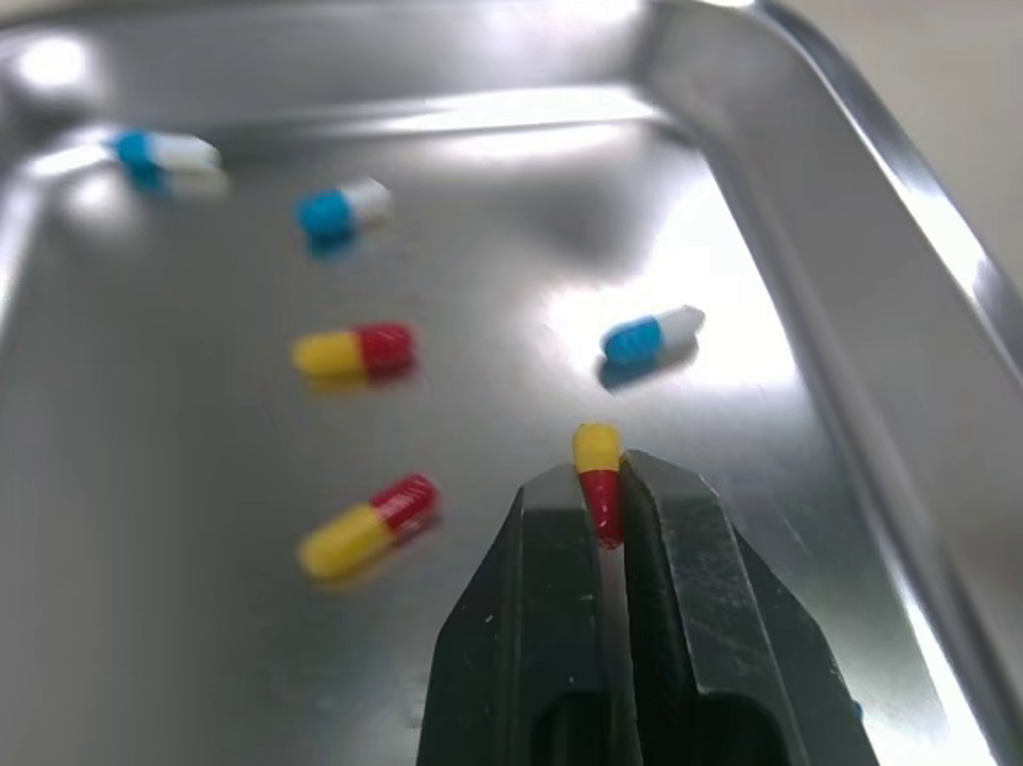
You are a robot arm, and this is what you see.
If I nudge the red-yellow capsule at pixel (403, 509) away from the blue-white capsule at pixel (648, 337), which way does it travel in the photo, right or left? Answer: left
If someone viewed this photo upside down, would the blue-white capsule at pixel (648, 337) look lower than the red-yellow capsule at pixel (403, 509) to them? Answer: yes
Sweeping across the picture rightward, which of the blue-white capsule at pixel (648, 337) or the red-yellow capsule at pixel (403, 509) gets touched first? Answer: the red-yellow capsule
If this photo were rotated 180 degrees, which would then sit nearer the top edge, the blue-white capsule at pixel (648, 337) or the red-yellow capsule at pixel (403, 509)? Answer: the red-yellow capsule
